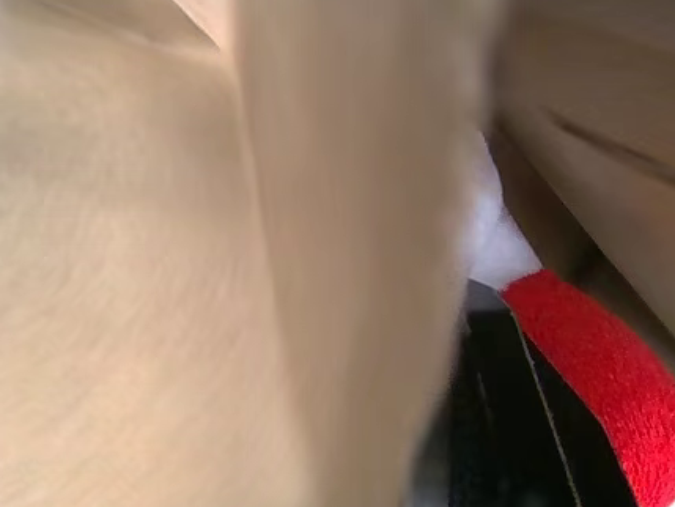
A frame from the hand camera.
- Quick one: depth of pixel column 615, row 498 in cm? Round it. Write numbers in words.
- seven centimetres
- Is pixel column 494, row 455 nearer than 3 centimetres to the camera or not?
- no
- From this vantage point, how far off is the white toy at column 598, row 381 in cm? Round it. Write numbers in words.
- ten centimetres
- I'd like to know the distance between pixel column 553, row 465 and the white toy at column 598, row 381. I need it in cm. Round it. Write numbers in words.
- three centimetres
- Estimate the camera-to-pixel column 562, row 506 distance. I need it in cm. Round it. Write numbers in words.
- seven centimetres
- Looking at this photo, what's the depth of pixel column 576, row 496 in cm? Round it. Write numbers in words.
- seven centimetres
